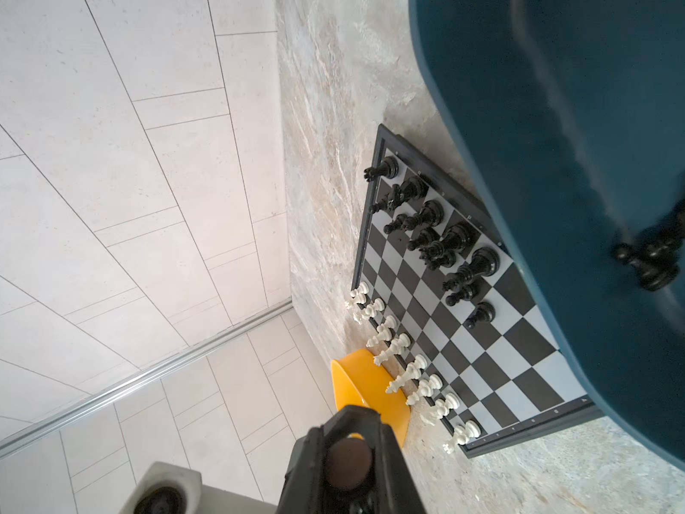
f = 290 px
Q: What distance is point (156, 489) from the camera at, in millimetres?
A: Roughly 144 millimetres.
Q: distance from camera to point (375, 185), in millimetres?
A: About 297 millimetres.
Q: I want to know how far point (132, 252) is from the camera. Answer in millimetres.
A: Roughly 552 millimetres from the viewpoint.
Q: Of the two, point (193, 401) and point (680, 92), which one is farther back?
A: I think point (193, 401).
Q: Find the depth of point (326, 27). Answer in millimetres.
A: Somewhere near 309 millimetres.
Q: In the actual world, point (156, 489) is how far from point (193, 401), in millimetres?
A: Somewhere around 811 millimetres.
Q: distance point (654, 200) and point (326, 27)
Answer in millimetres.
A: roughly 308 millimetres
